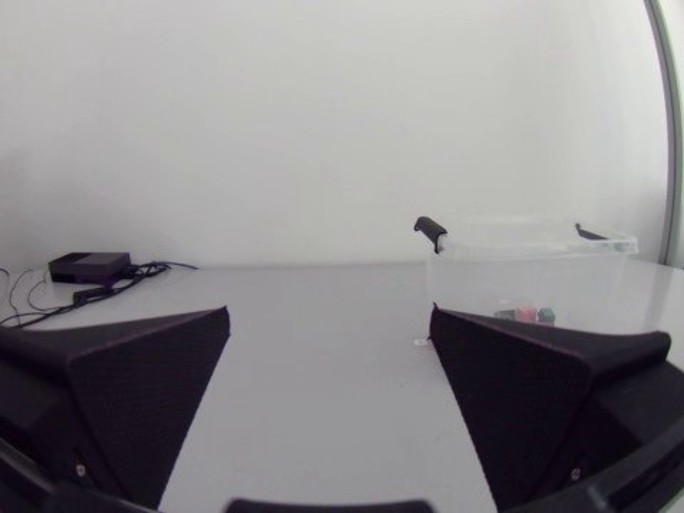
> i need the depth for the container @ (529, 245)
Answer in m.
~0.282 metres
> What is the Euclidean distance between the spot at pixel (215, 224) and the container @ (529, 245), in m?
~0.704 metres
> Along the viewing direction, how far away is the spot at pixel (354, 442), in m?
~0.276 metres
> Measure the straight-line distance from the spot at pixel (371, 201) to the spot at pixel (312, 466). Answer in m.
~0.632 metres
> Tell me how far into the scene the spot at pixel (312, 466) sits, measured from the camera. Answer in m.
~0.246 metres
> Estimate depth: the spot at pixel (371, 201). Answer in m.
~0.781 metres
